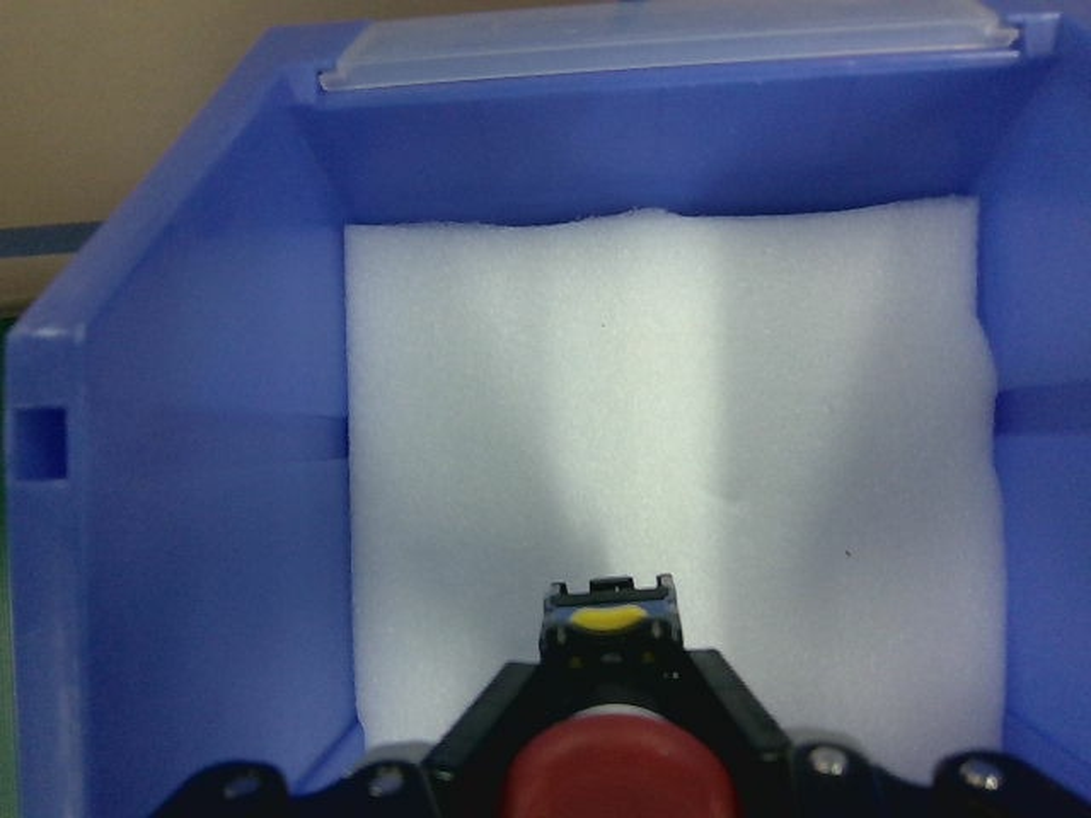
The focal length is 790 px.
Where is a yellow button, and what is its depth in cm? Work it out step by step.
Location: (604, 621)
Endpoints: (570, 621), (645, 617)
Size in pixels = √((645 − 570)² + (621 − 617)²) = 75 px
Actual size ≈ 1.4 cm
Distance = focal length × actual size / size in pixels = 790 × 1.4 / 75 = 14.7 cm
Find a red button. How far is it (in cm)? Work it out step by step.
Location: (611, 766)
Endpoints: (512, 766), (721, 766)
Size in pixels = 721 − 512 = 209 px
Actual size ≈ 3.0 cm
Distance = focal length × actual size / size in pixels = 790 × 3.0 / 209 = 11.3 cm
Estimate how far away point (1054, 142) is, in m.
0.176
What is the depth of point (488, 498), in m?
0.214
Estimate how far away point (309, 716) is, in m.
0.185
